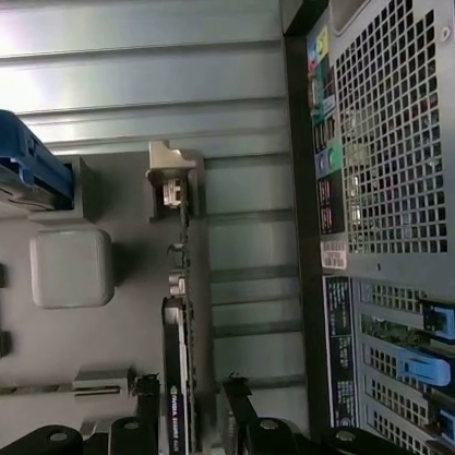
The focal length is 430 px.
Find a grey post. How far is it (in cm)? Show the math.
Pixel: (70, 268)
Edges: (30, 270), (111, 265)
Apparent size = √((111 - 30)² + (270 - 265)²) = 81 px
Actual size ≈ 2.9 cm
Depth = focal length · actual size / apparent size = 430 · 2.9 / 81 = 15.4 cm
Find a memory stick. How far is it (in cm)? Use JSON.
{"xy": [15, 387], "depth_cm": 29.4}
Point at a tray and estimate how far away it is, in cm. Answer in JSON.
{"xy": [38, 355], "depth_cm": 29.8}
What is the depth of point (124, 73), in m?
0.30
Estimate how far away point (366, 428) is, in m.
0.28
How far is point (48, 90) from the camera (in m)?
0.30
